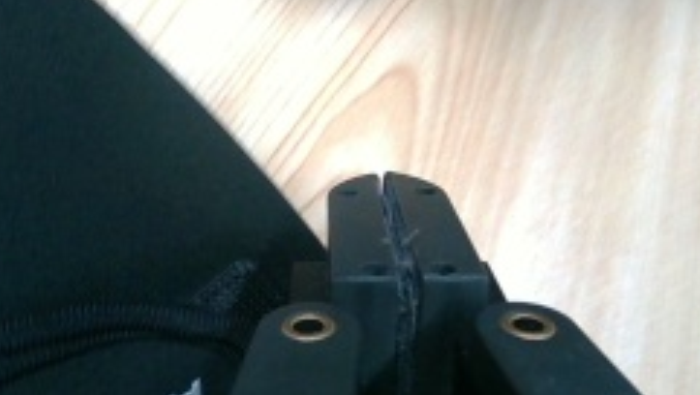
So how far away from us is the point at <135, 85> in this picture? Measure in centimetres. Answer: 12.9 centimetres.
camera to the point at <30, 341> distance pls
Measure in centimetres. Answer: 9.3 centimetres.
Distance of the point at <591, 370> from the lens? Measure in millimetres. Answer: 67 millimetres.
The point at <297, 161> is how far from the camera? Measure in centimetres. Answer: 14.1 centimetres.
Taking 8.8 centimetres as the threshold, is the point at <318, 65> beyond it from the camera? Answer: Yes.
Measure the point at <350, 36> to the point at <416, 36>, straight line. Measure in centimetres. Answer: 1.9 centimetres.
